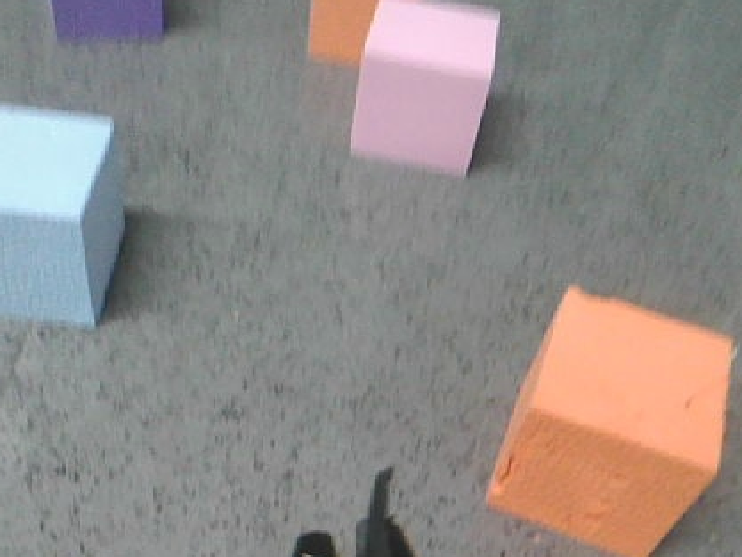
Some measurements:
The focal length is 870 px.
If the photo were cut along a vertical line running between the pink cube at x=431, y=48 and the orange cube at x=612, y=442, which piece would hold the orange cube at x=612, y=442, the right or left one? right
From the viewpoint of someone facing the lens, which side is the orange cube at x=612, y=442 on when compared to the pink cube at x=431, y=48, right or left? left
